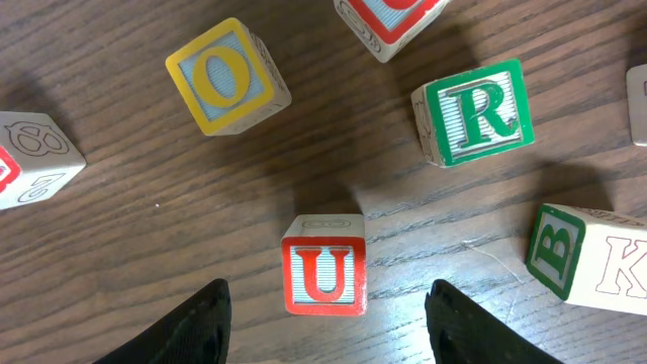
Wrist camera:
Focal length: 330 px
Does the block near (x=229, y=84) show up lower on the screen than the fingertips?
No.
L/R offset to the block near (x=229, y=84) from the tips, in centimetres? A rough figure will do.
That's 3 centimetres left.
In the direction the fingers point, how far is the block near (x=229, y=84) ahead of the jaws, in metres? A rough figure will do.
Approximately 0.04 metres.
